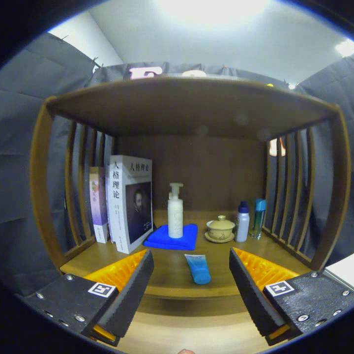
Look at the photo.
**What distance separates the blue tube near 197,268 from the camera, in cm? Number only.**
25.3

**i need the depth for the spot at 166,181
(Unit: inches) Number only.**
20.6

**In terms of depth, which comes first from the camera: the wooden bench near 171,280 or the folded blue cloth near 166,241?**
wooden bench

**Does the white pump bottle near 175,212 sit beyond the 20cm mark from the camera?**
yes

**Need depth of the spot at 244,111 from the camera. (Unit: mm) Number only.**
271

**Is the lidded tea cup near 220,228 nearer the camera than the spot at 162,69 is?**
yes

